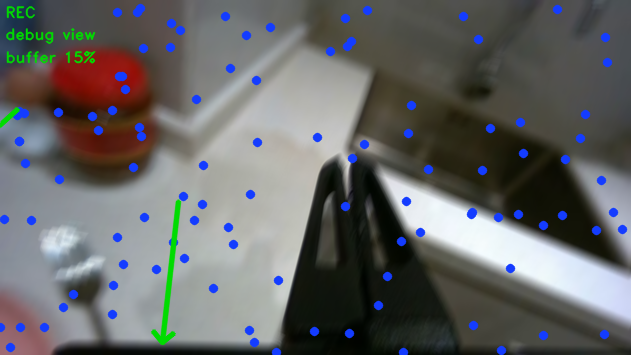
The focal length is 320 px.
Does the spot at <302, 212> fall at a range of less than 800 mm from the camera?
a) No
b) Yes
b) Yes

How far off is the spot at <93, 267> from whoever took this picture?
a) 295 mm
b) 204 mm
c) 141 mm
a) 295 mm

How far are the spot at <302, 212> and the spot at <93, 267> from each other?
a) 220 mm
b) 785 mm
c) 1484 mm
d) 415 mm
a) 220 mm

